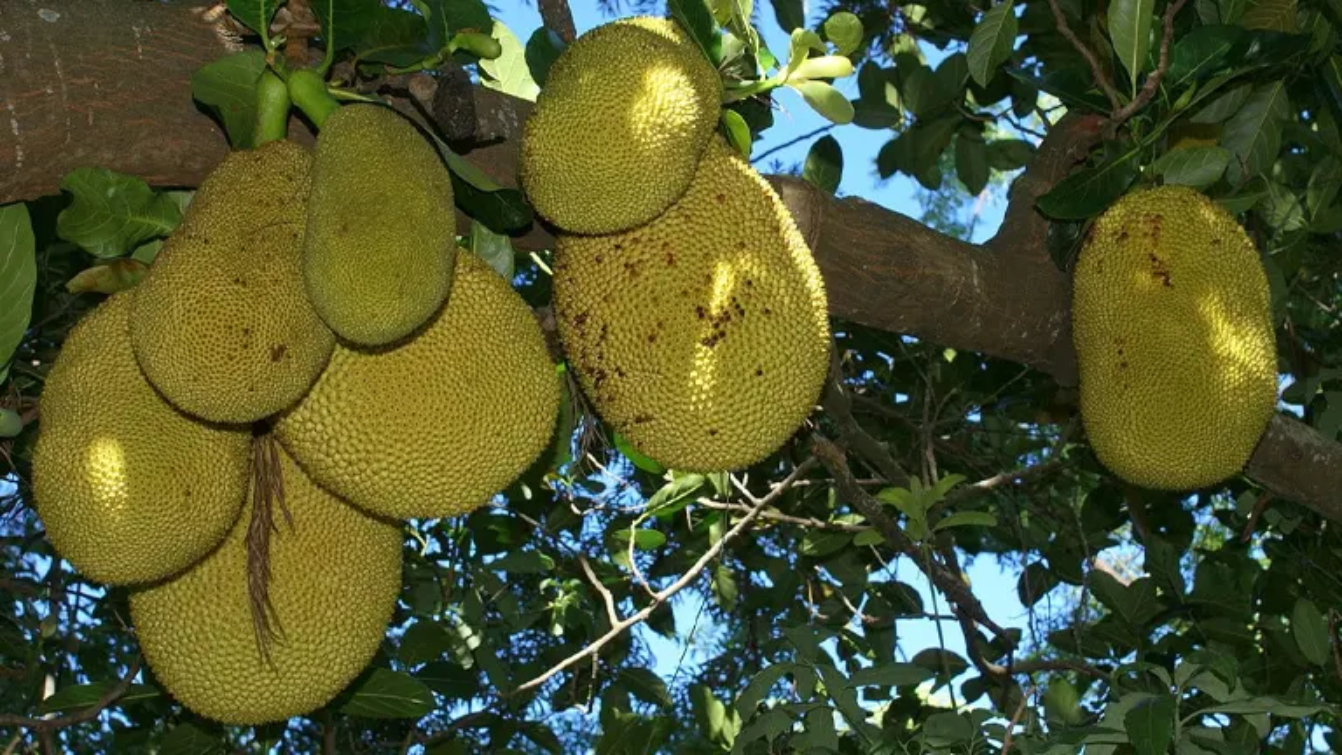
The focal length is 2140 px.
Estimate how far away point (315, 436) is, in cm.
204.1
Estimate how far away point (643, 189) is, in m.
2.089
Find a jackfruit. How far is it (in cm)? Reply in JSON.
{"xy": [698, 322], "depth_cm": 212.8}
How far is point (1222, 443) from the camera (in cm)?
260.9
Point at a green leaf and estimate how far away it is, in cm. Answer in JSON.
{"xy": [112, 212], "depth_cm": 217.7}
